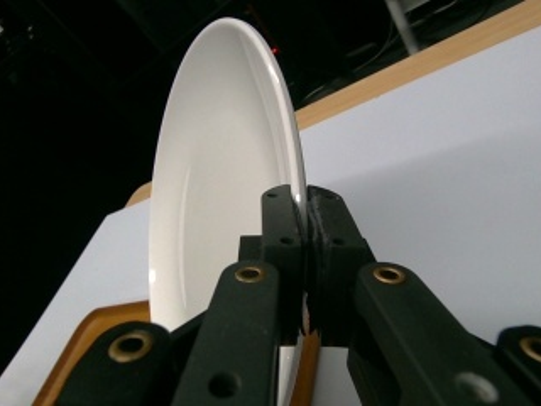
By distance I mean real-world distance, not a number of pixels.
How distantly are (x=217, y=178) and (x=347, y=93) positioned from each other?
34.2cm

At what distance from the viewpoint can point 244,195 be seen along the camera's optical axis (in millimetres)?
197

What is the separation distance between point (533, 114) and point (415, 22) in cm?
148.9

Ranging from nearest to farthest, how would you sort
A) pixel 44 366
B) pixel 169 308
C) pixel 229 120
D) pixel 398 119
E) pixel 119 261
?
1. pixel 229 120
2. pixel 169 308
3. pixel 398 119
4. pixel 44 366
5. pixel 119 261

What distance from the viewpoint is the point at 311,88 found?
1.910 m

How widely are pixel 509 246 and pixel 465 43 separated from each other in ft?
0.946

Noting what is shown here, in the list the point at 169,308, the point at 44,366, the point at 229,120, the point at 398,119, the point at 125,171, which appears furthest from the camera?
the point at 125,171

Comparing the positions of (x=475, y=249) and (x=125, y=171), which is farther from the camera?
(x=125, y=171)

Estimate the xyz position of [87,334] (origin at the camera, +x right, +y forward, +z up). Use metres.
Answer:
(-0.240, 0.475, -0.171)

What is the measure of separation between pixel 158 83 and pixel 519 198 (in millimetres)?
1446

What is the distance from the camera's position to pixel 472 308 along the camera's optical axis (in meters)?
0.204

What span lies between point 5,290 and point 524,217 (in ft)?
4.348

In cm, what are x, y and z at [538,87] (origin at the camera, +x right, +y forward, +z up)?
(20.6, 28.3, 8.9)

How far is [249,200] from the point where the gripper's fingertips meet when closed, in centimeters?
8.3

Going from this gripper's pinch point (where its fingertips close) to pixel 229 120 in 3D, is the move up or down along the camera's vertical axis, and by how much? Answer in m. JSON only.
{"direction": "up", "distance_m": 0.053}

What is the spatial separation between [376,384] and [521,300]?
0.166 meters

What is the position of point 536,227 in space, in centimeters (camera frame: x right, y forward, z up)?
(15.4, 21.3, -1.4)

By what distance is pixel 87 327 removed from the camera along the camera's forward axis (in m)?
0.480

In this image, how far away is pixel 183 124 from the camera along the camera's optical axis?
23.8 cm

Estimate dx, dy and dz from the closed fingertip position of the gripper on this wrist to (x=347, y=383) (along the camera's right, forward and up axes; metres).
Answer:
(0.039, 0.112, -0.104)

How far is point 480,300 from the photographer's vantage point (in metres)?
0.204

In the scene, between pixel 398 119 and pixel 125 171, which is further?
pixel 125 171

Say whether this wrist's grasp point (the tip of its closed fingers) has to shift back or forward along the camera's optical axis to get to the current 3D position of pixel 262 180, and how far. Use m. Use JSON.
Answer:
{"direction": "forward", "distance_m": 0.071}

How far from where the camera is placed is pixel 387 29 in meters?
1.619

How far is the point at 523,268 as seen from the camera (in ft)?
0.662

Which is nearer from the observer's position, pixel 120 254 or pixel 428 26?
pixel 120 254

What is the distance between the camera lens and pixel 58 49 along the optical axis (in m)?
1.336
